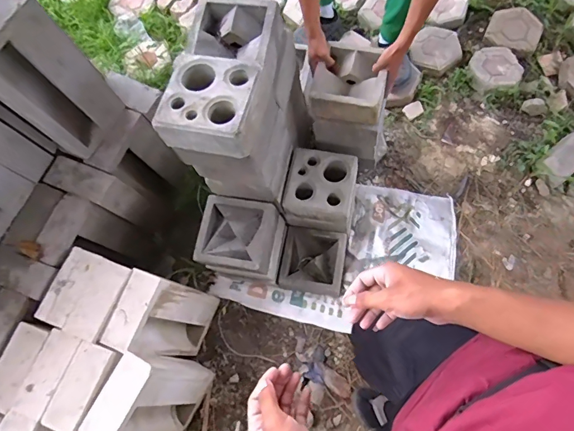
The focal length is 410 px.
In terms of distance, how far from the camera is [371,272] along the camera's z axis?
524 mm

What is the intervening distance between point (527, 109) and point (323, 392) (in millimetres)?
1243

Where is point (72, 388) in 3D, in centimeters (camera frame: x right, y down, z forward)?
(-51.8, 42.1, 105.7)

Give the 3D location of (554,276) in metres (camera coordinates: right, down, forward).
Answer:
(0.920, 0.211, 1.350)

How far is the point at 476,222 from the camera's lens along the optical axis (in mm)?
1406

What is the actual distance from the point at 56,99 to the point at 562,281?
1642 millimetres

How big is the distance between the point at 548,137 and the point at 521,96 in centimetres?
18.8

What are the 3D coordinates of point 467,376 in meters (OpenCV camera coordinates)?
(0.203, 0.181, 0.449)

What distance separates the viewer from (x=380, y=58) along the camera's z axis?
1.154 m

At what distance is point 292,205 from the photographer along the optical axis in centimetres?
127.2

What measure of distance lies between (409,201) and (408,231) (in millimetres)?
116

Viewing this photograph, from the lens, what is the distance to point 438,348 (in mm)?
591

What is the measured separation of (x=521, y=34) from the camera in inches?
60.34

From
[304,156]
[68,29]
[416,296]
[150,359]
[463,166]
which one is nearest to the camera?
[416,296]

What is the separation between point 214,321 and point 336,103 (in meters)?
0.839

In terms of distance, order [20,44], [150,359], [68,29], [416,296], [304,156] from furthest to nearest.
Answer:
1. [68,29]
2. [304,156]
3. [150,359]
4. [20,44]
5. [416,296]

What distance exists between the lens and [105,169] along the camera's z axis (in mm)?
1278

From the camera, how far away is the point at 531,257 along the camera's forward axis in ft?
4.455

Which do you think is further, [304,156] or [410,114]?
[410,114]

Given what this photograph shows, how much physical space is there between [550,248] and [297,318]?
907mm

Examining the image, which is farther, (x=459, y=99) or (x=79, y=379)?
(x=459, y=99)

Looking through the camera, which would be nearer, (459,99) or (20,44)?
(20,44)

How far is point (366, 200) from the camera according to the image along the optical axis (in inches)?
59.34
